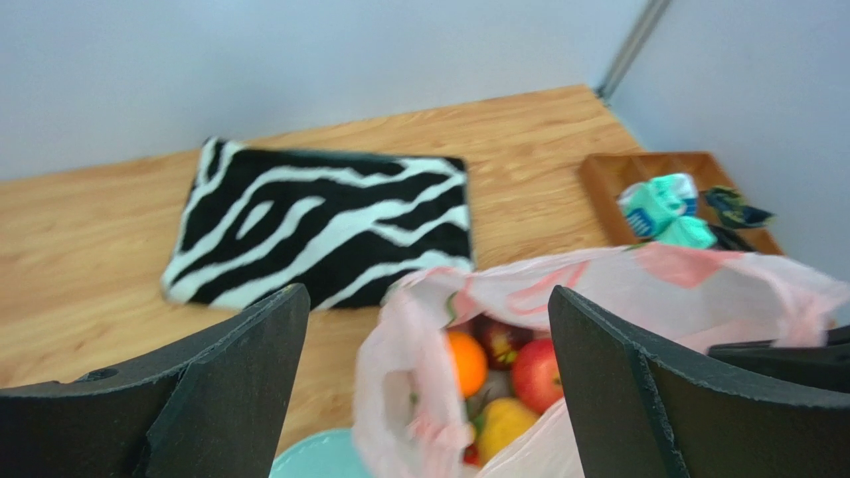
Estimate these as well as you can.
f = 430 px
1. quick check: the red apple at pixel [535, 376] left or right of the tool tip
From what I can see, right.
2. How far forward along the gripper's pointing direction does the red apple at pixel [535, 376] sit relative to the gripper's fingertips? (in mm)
Something like 90 mm.
